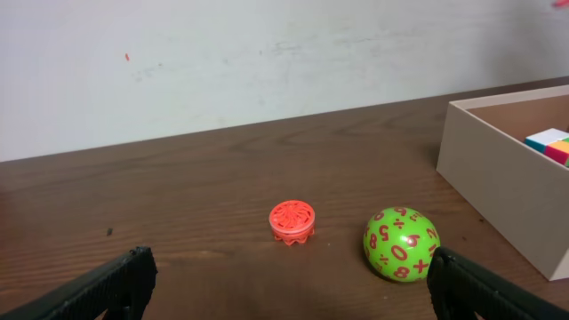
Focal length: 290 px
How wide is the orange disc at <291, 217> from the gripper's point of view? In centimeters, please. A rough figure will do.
5 centimeters
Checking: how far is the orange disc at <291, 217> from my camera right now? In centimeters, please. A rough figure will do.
32 centimeters
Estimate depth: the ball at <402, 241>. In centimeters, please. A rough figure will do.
23 centimeters
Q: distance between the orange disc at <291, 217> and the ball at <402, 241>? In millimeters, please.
124 millimeters
